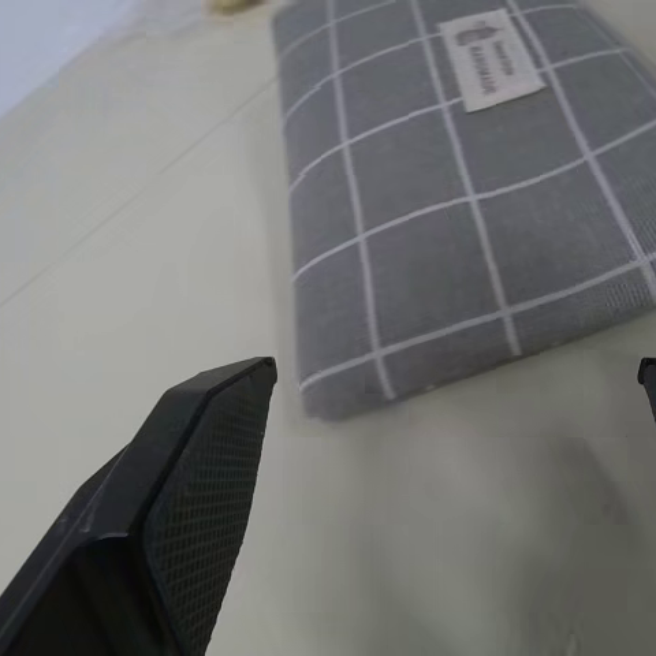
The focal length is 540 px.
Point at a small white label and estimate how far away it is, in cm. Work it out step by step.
Location: (492, 62)
Opposite edges: (454, 68), (524, 46)
Size in the image = sqrt((524 - 454)^2 + (68 - 46)^2) = 73 px
Physical size ≈ 2.3 cm
Depth = focal length * physical size / size in the image = 540 * 2.3 / 73 = 17.0 cm
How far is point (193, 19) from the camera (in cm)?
42.8
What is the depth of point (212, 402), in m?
0.074
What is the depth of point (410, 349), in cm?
13.7
